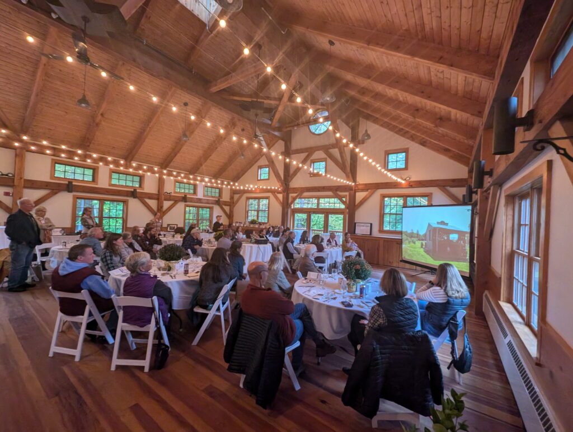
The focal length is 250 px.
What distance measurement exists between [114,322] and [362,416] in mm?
3090

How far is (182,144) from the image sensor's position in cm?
1134

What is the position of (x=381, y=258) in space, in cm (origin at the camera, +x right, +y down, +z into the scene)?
(358, 160, 940)

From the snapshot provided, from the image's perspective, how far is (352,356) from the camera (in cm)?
312

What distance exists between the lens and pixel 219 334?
3541 millimetres

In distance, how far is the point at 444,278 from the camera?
8.57ft

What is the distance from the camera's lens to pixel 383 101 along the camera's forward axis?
666 centimetres

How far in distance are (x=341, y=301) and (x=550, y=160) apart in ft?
7.23

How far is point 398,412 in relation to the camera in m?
2.11

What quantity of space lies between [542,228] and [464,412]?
1764 mm

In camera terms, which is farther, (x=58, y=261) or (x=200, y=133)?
(x=200, y=133)

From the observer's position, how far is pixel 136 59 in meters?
6.67

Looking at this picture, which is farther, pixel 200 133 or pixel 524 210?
pixel 200 133

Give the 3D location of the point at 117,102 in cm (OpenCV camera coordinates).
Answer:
(-586, -392, 869)

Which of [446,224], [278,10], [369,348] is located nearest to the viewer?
[369,348]

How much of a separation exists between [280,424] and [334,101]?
8415mm

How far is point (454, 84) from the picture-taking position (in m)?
4.05

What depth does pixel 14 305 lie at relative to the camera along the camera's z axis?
4.15 metres

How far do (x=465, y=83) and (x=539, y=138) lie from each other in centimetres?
273

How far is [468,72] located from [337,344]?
3888 mm

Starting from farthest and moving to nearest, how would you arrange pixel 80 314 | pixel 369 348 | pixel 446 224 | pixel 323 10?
pixel 446 224
pixel 323 10
pixel 80 314
pixel 369 348

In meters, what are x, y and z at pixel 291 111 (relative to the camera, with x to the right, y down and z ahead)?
(0.26, -5.07, 12.12)

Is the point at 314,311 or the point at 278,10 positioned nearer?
the point at 314,311
